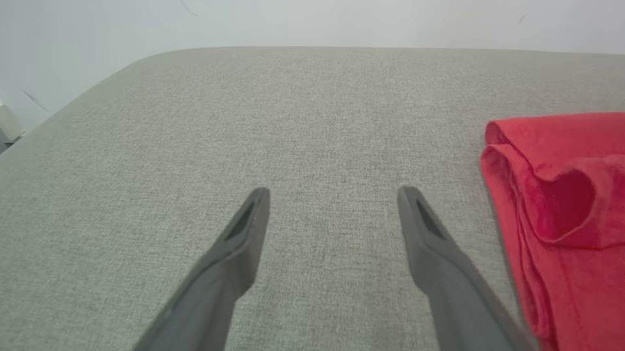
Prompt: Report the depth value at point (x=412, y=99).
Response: 27.0 cm

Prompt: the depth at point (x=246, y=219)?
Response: 9.4 cm

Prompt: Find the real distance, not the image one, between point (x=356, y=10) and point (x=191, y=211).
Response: 50.6 cm

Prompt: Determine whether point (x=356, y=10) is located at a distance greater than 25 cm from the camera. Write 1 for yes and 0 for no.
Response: 1

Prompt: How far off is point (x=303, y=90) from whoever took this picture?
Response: 30.0 cm

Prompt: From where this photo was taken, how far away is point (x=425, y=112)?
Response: 25.3 cm

